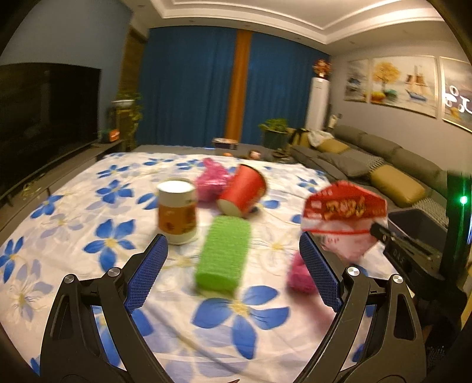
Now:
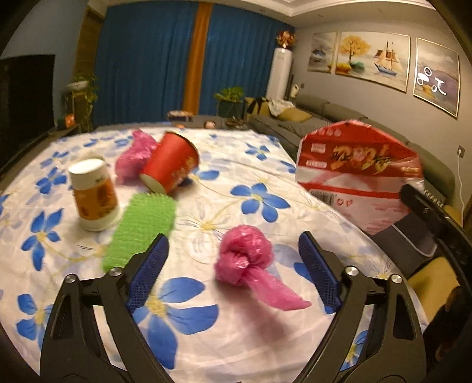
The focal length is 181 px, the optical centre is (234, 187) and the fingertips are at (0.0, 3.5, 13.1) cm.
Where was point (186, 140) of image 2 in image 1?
[259, 174]
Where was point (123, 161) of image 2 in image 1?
[197, 185]
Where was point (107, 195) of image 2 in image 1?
[193, 214]
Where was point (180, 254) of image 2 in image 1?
[257, 267]
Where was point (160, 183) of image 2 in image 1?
[239, 209]
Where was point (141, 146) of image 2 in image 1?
[215, 174]
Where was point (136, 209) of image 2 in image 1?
[220, 228]
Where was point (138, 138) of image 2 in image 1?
[212, 166]
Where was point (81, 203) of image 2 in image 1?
[167, 218]
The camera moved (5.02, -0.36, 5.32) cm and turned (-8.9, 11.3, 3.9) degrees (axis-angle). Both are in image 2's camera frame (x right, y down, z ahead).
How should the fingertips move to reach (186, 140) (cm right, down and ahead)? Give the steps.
Same point in image 1: (259, 174)
Lens distortion: too large to triangulate
Depth ≈ 25.6 cm
Right of the camera ≈ -7.0 cm
Down from the camera ≈ -7.0 cm
Offset = (right, down, depth) - fingertips = (-7.0, -7.0, 25.6) - (0.0, 3.5, 13.1) = (-7.0, -10.5, 12.5) cm
Would closing now pinch that exact spot? no
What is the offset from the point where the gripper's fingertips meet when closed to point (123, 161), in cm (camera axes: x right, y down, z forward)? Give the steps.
Same point in image 1: (197, 185)
Lens distortion: too large to triangulate
Depth ≈ 25.2 cm
Right of the camera ≈ -18.0 cm
Down from the camera ≈ -4.2 cm
Offset = (right, down, depth) - fingertips = (-18.0, -4.2, 25.2) - (0.0, 3.5, 13.1) = (-18.0, -7.7, 12.1) cm
Would closing now pinch that exact spot? no
